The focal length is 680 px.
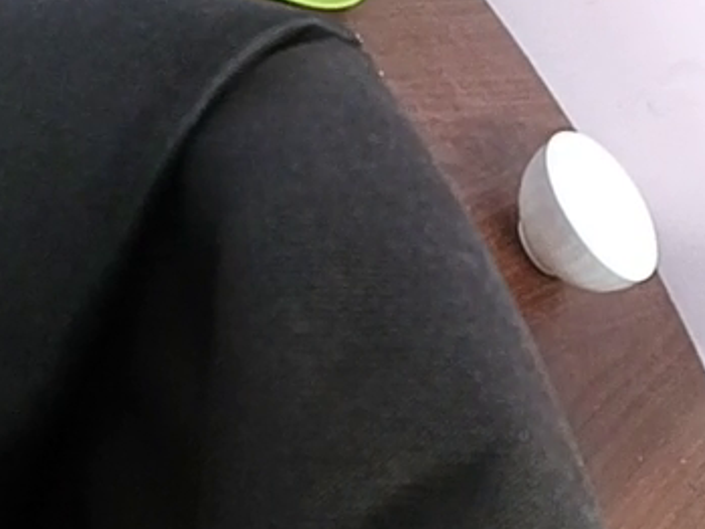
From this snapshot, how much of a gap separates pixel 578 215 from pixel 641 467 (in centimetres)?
19.4

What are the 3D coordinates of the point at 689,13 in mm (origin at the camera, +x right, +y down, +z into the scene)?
(328, -245, 580)

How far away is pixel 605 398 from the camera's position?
1.560 feet

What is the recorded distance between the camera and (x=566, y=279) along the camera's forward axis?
0.463 m

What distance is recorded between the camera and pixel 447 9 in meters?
0.604

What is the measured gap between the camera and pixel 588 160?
483 millimetres

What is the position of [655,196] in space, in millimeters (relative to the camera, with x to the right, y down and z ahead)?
(313, -74, 658)

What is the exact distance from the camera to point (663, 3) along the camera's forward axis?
1.953 feet

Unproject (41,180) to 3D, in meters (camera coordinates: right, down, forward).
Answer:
(-0.054, -0.016, 0.110)

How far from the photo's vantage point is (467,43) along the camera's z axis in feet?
1.940

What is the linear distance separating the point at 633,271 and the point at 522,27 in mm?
372

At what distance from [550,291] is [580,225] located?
0.061m

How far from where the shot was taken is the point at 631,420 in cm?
48.6

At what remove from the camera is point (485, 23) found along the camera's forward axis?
632 millimetres

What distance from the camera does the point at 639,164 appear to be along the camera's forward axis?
66.3cm
